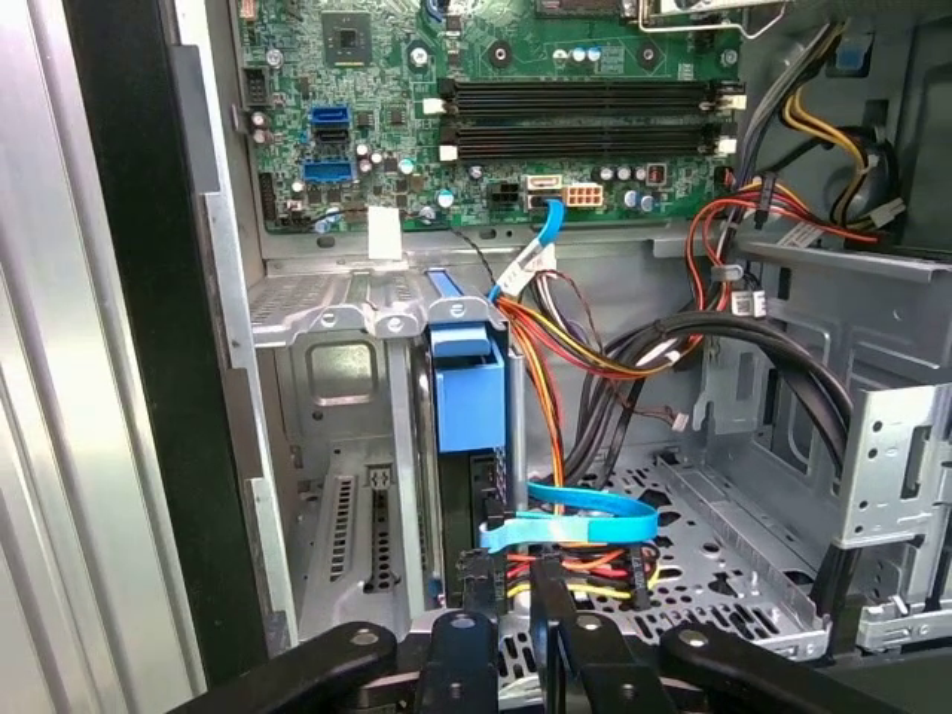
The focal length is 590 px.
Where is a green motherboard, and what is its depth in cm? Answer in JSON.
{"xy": [461, 112], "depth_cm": 28.8}
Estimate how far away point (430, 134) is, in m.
0.294
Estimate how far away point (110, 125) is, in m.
0.132
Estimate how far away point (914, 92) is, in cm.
33.2
